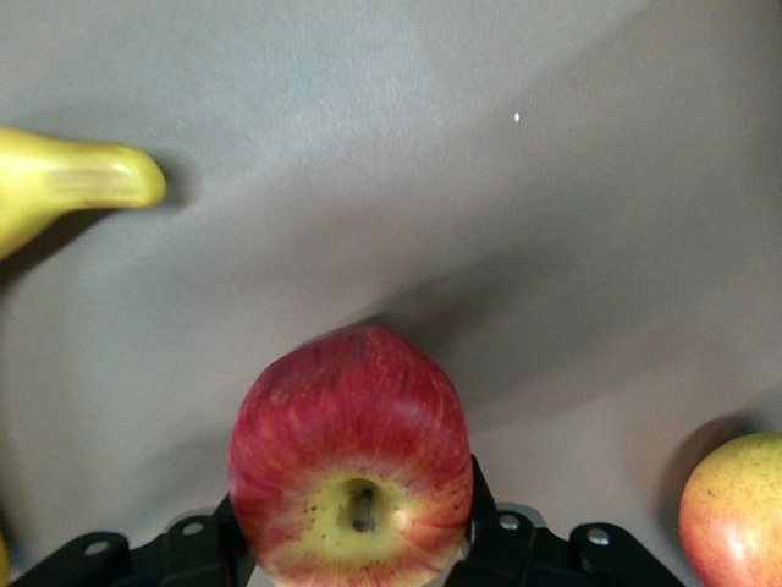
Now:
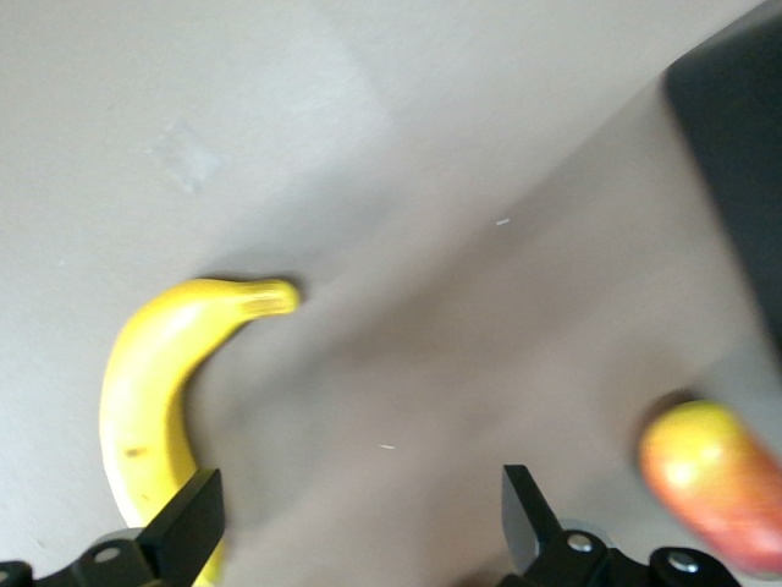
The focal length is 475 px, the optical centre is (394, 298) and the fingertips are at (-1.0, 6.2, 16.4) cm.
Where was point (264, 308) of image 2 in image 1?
[96, 187]
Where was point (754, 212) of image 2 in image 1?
out of view
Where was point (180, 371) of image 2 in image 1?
out of view
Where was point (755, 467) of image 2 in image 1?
out of view
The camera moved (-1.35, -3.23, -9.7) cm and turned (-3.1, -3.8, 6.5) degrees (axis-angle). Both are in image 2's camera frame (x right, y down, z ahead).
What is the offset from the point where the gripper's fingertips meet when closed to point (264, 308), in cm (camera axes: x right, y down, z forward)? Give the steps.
In image 1: (96, 187)
Lens distortion: small
With the camera's turn undone = (96, 187) rotated by (3.1, 3.8, -6.5) degrees = (123, 196)
Disparity in x = 123 - 264 = -141 px
Pixels from centre = 123 - 394 = -271 px
Depth = (focal length * move right - pixels from centre * move ahead) / disparity = (475 * (-1.35) - (-271) * (-9.7)) / (-141) = (-641.25 - 2628.7) / (-141) = -3269.95 / (-141) = 23.2 cm
Right of the camera = (x - centre x) * depth / focal length = (264 - 394) * 23.2 / 475 = -6.3 cm
Down from the camera = (y - centre y) * depth / focal length = (308 - 298) * 23.2 / 475 = 0.5 cm
From the fingertips = (right, down, depth) - fingertips = (-6.3, 0.5, 23.2) - (-1.0, 6.2, 16.4) = (-5.3, -5.7, 6.8) cm
If I closed now, would that point be between the fingertips? no
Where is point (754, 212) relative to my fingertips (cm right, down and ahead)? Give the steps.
In image 1: out of view, so can't triangulate
Estimated depth: about 24.7 cm
Right of the camera: about 18.9 cm
Down from the camera: about -4.6 cm
From the fingertips = (right, down, depth) - fingertips = (18.9, -4.6, 24.7) - (-1.0, 6.2, 16.4) = (19.9, -10.8, 8.3) cm
If I closed now, would that point be between the fingertips? no
